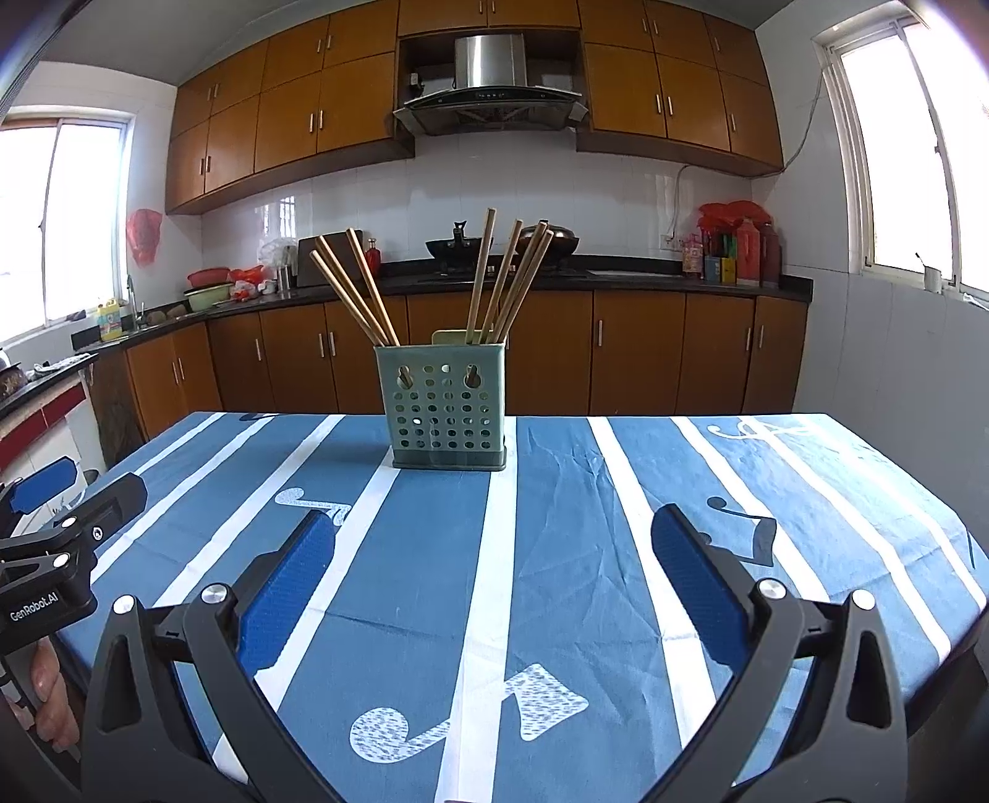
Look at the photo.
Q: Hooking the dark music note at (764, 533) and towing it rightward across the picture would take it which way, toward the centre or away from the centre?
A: away from the centre
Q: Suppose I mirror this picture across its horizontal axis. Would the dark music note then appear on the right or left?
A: right
